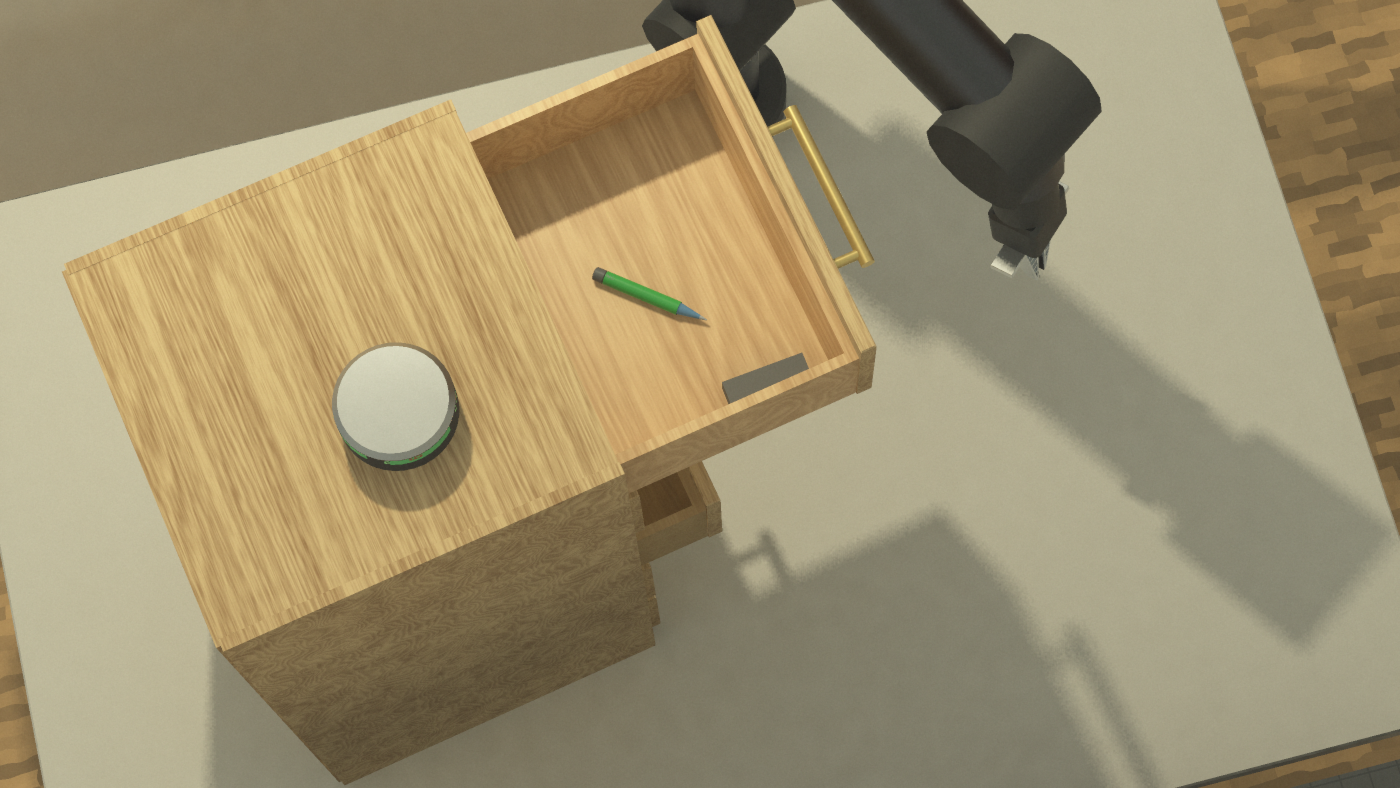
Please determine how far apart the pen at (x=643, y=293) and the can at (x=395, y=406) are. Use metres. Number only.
0.25
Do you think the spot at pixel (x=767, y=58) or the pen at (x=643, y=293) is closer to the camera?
pen at (x=643, y=293)
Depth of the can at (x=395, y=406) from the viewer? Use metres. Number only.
1.92
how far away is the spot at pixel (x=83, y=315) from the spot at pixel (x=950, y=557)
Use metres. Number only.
0.87
